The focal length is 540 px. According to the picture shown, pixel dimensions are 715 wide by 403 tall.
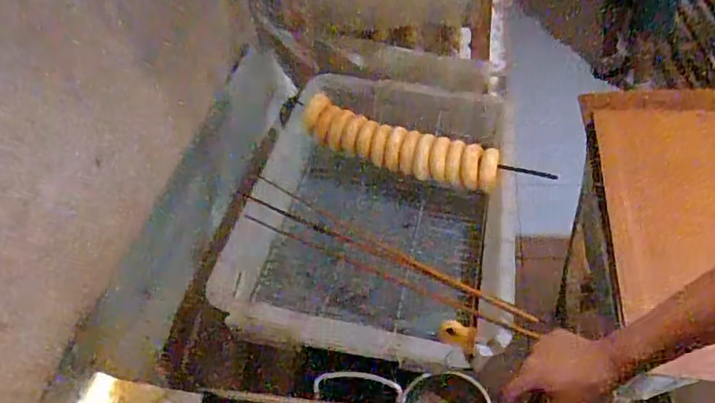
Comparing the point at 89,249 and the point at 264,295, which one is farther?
the point at 264,295

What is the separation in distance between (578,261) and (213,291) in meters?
0.80

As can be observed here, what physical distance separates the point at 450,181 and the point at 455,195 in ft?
0.10

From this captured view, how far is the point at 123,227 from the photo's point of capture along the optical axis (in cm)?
89.0

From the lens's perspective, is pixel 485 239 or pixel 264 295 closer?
pixel 264 295

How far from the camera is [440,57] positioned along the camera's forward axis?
1445 mm

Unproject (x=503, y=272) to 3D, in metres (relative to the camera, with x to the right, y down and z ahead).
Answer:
(0.337, 0.162, 1.208)

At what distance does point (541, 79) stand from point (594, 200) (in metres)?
0.42

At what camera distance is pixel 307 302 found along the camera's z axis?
3.120ft

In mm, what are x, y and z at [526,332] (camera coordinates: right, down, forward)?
(253, 195, 780)

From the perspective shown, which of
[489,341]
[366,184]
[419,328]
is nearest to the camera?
[489,341]

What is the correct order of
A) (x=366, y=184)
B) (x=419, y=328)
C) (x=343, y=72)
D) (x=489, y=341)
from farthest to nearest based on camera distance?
(x=343, y=72), (x=366, y=184), (x=419, y=328), (x=489, y=341)

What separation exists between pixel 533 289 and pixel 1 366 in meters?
1.01

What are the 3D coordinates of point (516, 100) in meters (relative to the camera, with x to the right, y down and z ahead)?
(0.410, -0.260, 1.356)

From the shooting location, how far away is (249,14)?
107.6cm

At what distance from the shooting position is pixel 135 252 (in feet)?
2.93

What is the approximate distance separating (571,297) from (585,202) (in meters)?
0.26

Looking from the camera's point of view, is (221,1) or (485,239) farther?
(485,239)

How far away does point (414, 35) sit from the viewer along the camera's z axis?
4.403 feet

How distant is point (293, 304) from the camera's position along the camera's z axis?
0.95m

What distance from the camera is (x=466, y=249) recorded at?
1150mm

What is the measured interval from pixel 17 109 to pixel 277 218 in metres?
0.40

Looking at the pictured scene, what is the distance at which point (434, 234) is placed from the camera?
1.13 m
